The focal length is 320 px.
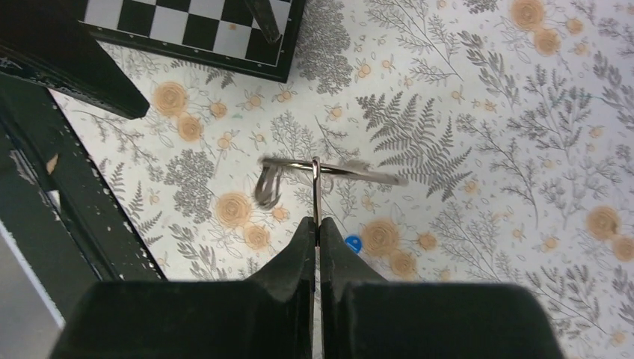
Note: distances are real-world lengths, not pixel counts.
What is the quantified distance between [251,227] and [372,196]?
0.145 meters

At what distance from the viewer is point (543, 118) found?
376mm

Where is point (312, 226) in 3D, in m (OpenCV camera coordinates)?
(-0.003, 0.017, 0.127)

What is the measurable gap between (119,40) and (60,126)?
0.123m

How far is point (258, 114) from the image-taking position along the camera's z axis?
373 millimetres

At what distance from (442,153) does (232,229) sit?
0.260 meters

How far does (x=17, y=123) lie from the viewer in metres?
0.368

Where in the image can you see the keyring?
(359, 172)

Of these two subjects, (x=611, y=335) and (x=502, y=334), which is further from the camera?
(x=611, y=335)

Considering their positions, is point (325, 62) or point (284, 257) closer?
point (284, 257)

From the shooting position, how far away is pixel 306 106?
1.224 feet

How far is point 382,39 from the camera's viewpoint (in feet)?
1.223

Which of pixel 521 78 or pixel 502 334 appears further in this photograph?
pixel 521 78

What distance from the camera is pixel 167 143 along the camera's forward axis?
372 millimetres

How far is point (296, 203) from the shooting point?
14.73 inches

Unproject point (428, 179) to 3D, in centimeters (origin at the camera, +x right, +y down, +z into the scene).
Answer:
(12.6, -0.4, 37.5)

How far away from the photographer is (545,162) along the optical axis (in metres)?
0.376

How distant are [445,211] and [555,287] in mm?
161
